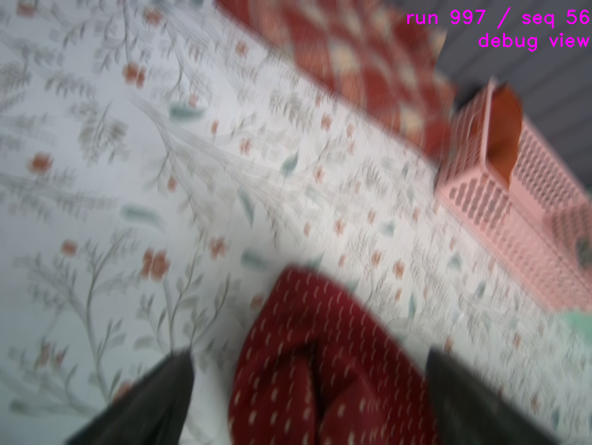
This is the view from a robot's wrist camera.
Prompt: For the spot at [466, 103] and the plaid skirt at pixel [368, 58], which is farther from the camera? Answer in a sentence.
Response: Of the pair the spot at [466, 103] and the plaid skirt at pixel [368, 58], the one farther out is the spot at [466, 103].

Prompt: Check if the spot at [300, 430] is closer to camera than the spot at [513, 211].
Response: yes

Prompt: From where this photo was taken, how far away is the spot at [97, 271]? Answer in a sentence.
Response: In this image, the depth of the spot at [97, 271] is roughly 0.175 m.

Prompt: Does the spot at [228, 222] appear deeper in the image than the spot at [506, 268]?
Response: no

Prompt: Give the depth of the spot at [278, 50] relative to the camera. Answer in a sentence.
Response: The depth of the spot at [278, 50] is 0.325 m.

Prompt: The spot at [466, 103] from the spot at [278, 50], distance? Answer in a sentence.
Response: Measured in 3D, the distance from the spot at [466, 103] to the spot at [278, 50] is 0.438 m.

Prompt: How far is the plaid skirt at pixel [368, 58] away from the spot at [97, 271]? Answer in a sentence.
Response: The Euclidean distance from the plaid skirt at pixel [368, 58] to the spot at [97, 271] measures 0.397 m.

